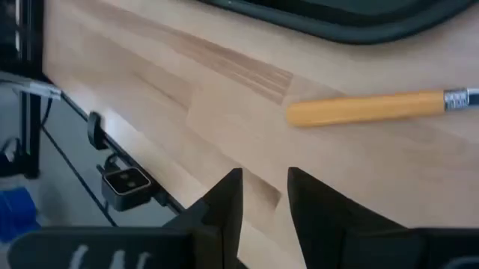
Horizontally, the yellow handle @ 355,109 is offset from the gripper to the right.
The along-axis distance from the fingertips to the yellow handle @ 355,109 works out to 6.1 cm.
